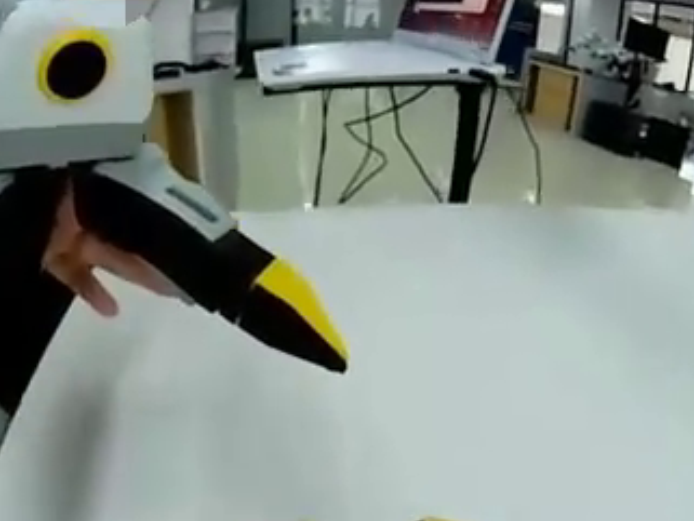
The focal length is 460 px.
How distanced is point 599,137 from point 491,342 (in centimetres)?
493.0

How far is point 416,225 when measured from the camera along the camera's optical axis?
0.45 metres

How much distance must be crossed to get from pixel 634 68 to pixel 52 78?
5.36 m

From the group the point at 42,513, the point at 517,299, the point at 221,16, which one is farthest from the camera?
the point at 221,16

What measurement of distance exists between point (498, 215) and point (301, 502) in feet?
1.29

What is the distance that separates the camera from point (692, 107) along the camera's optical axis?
12.838 ft

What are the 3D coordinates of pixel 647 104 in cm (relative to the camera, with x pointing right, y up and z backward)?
(322.6, 183.1, -403.1)

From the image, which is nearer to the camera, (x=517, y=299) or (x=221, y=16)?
(x=517, y=299)

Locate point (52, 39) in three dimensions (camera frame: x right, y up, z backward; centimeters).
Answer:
(-9.9, 8.0, -12.0)

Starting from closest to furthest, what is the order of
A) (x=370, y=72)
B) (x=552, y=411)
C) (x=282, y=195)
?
1. (x=552, y=411)
2. (x=370, y=72)
3. (x=282, y=195)

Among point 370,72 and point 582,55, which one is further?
point 582,55

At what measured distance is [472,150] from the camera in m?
0.73

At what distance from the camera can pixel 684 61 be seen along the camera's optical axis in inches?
161.22

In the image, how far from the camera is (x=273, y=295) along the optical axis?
0.17m

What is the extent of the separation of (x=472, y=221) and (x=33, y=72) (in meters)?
0.42

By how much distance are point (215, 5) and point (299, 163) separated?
324.7 cm

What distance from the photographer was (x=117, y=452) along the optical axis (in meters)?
0.21

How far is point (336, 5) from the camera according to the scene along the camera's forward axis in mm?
4872

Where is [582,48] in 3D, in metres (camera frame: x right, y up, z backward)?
(2.646, 2.533, -4.374)

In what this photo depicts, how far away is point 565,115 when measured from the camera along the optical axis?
4.41 meters

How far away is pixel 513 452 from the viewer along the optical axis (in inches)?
8.24

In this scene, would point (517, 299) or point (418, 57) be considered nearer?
point (517, 299)

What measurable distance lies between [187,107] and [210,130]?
0.24 meters
